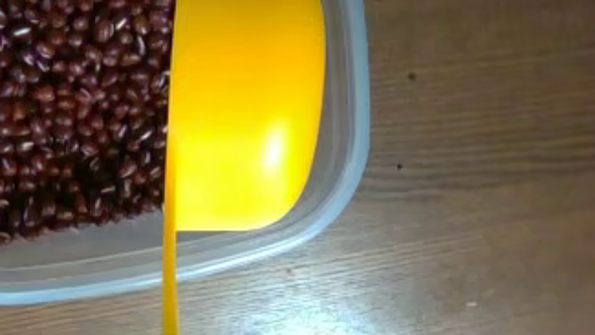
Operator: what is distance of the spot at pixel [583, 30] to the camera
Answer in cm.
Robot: roughly 32.9 centimeters
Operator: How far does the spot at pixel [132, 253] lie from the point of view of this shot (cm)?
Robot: roughly 19.2 centimeters
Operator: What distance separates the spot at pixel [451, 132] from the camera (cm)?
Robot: roughly 31.3 centimeters
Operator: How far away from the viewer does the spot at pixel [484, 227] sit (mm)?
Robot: roughly 332 millimeters
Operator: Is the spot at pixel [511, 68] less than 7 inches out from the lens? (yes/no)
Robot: no
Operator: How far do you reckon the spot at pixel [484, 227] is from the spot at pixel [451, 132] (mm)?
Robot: roughly 57 millimeters
